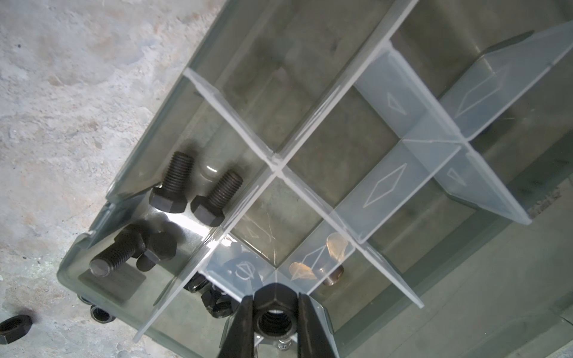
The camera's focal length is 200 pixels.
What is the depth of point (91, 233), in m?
0.13
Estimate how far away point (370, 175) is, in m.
0.16
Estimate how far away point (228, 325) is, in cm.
20.9
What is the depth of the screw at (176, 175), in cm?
13.8
